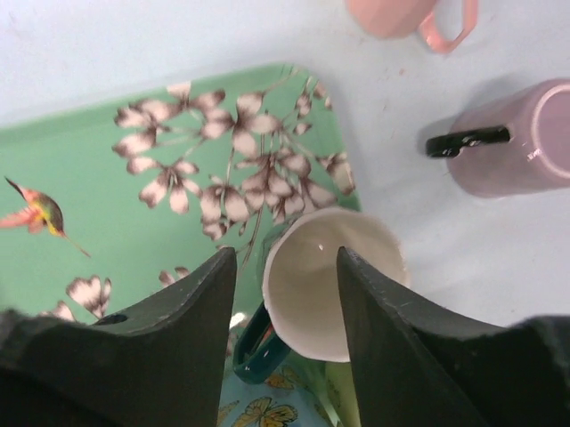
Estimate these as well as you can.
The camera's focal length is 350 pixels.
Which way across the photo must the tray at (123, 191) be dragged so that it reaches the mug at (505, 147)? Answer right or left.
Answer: right
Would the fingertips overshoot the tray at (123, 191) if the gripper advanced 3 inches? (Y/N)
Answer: N
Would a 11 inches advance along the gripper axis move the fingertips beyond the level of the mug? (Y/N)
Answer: Y
